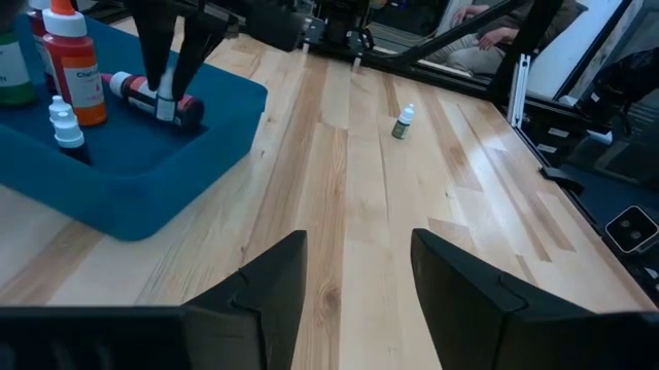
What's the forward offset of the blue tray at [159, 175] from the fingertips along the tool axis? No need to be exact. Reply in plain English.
106 millimetres from the fingertips.

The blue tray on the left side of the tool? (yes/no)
yes

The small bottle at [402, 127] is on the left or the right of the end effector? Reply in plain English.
From what I can see, right.

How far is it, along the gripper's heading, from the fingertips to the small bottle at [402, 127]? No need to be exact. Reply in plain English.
Looks like 368 millimetres.

